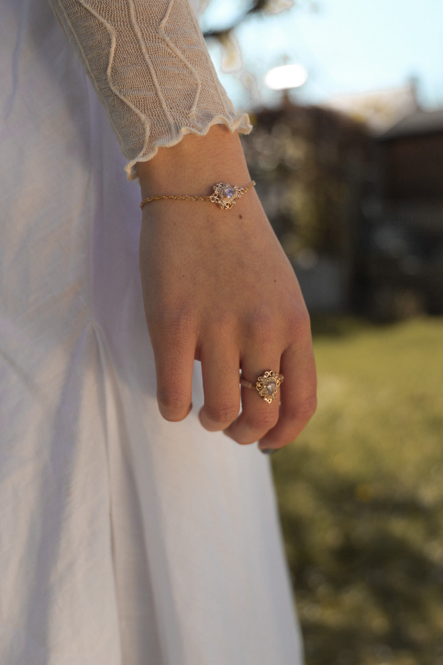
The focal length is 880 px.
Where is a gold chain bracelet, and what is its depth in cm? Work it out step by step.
Position in the image: (217, 196)
Edge pixels: (141, 201), (254, 184)
Size in pixels = sqrt((254 - 141)**2 + (201 - 184)**2) = 114 px
Real size ~ 5.7 cm
Depth = focal length * real size / size in pixels = 880 * 5.7 / 114 = 44.0 cm
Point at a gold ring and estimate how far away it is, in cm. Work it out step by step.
Position in the image: (265, 385)
Edge pixels: (240, 384), (279, 385)
Size in pixels = sqrt((279 - 240)**2 + (385 - 384)**2) = 39 px
Real size ~ 2.0 cm
Depth = focal length * real size / size in pixels = 880 * 2.0 / 39 = 45.1 cm
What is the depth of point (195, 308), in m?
0.427
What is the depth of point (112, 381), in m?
0.470
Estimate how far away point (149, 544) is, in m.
0.475
